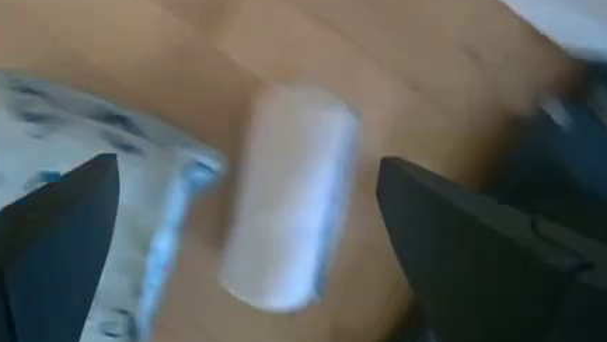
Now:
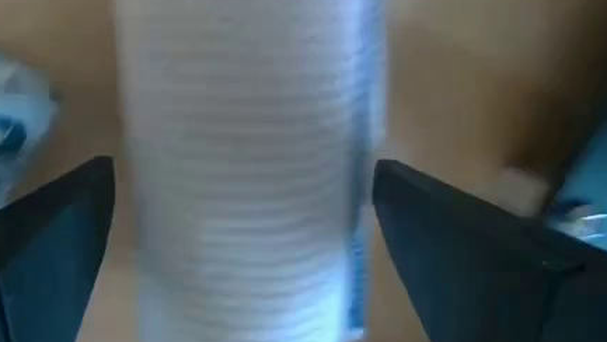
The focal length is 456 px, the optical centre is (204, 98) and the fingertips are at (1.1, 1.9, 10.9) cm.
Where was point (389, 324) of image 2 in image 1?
[329, 304]
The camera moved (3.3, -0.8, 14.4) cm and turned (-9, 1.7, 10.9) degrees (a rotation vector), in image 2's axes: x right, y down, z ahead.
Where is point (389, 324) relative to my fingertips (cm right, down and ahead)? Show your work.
Match in image 1: (329, 304)
Lens distortion: small
Corrected for the turn = (329, 304) rotated by (9, -1.7, -10.9) degrees = (337, 198)
Shift in y = 198 - 324 = -126 px
Pixels from centre = 198 - 98 = 100 px
Depth = (focal length · move down - pixels from centre · move ahead) / shift = (456 · (-0.8) - 100 · 14.4) / (-126) = (-364.8 - 1440) / (-126) = -1804.8 / (-126) = 14.3 cm
Right of the camera = (x - centre x) · depth / focal length = (389 - 204) · 14.3 / 456 = 5.8 cm
Down from the camera = (y - centre y) · depth / focal length = (324 - 98) · 14.3 / 456 = 7.1 cm
Offset = (right, down, depth) - fingertips = (5.8, 7.1, 14.3) - (1.1, 1.9, 10.9) = (4.7, 5.2, 3.4) cm
Between the fingers? no
